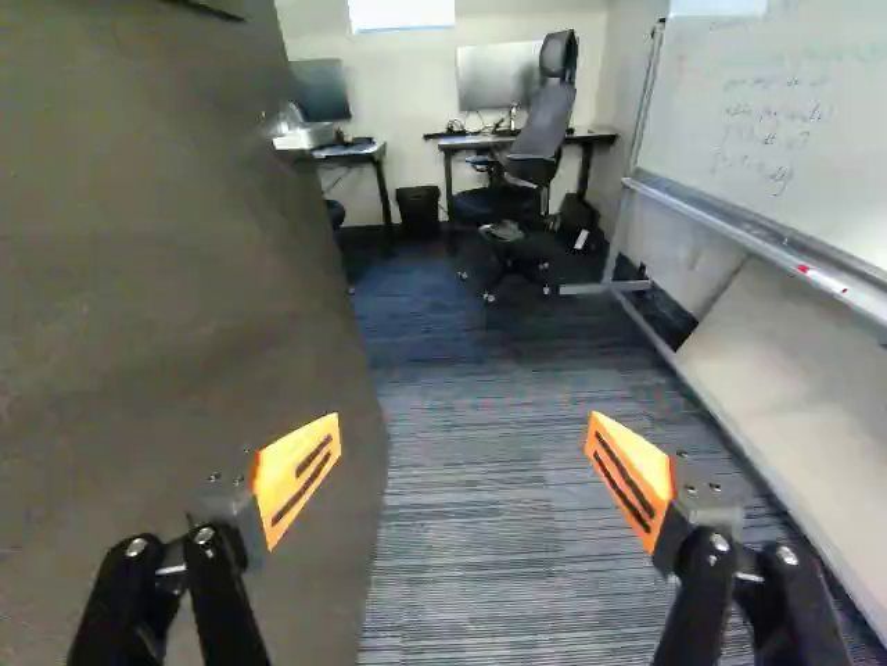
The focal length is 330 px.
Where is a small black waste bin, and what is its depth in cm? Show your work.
Pixel: (417, 201)
Endpoints: (401, 212), (437, 212)
Size in the image = 437 - 401 = 36 px
Actual size ~ 30.3 cm
Depth = focal length * actual size / size in the image = 330 * 30.3 / 36 = 277.8 cm
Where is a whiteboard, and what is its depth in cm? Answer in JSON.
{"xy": [768, 111], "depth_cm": 86.4}
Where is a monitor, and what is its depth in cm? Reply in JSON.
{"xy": [496, 75], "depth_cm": 231.4}
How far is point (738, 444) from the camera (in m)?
1.080
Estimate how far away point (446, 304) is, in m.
2.025
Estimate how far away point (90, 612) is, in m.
0.079
